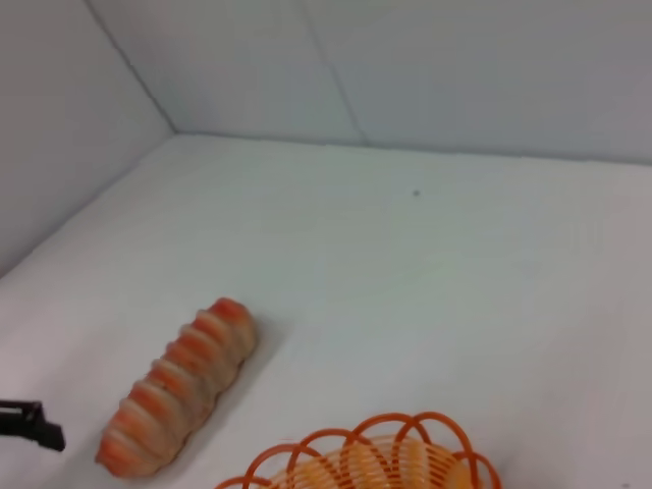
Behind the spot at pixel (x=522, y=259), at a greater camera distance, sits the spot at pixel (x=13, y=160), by 40 cm.
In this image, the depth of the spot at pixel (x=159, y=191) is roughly 80 cm.
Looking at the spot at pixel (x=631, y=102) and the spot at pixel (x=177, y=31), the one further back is the spot at pixel (x=177, y=31).
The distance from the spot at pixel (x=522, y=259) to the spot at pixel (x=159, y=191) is 52 cm.
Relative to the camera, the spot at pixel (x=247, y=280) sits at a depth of 55 cm.
